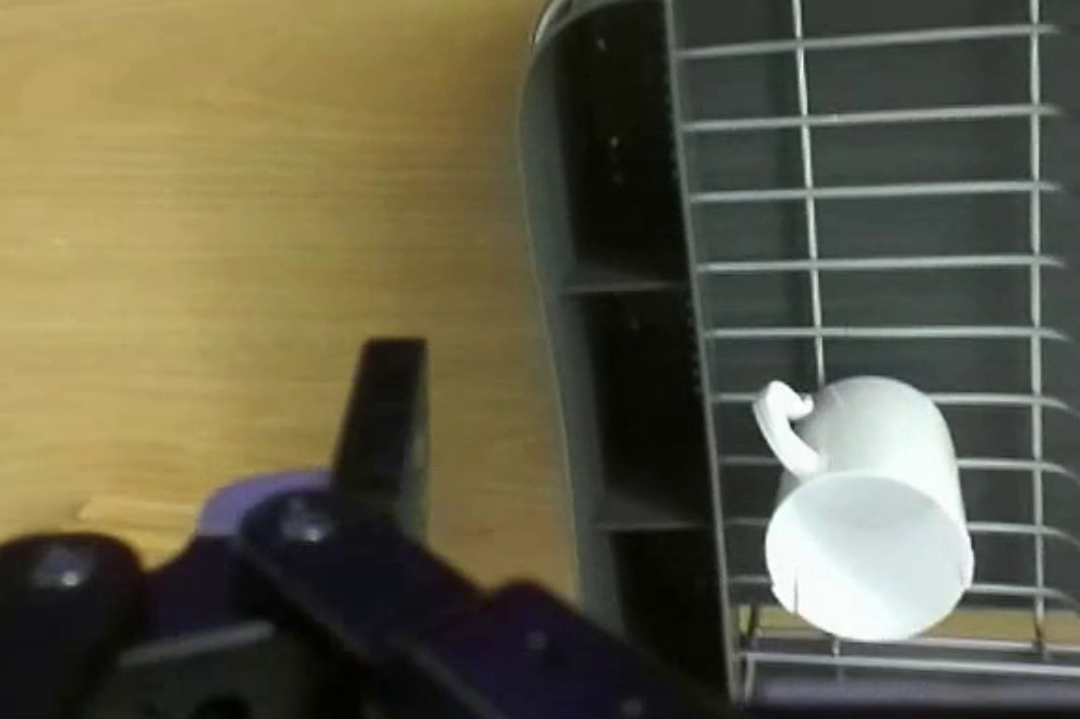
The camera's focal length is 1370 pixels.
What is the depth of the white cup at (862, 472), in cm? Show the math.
Real size ≈ 10.0 cm
Edge pixels: (854, 378), (877, 638)
Apparent size = √((877 - 854)² + (638 - 378)²) = 261 px
Depth = focal length · real size / apparent size = 1370 · 10.0 / 261 = 52.5 cm
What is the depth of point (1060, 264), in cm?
52.9
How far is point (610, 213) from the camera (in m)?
0.479
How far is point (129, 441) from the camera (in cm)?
72.4
